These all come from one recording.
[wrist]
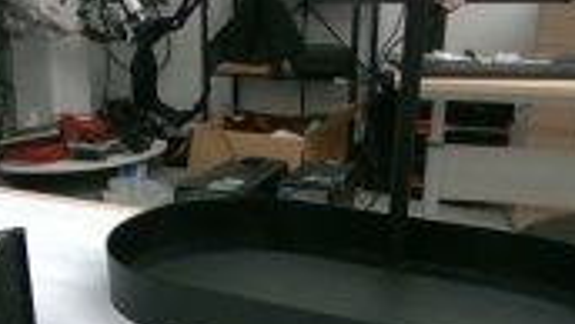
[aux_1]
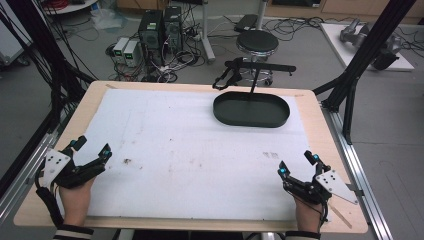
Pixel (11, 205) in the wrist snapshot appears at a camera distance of 0.57 meters.
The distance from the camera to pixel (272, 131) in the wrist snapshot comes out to 2.95 meters.
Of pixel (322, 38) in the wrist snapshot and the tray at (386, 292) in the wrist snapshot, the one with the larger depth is pixel (322, 38) in the wrist snapshot.
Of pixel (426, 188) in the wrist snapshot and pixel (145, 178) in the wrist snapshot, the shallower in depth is pixel (426, 188) in the wrist snapshot.
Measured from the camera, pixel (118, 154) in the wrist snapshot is 3.03 meters away.
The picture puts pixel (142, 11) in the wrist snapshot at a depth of 3.15 meters.
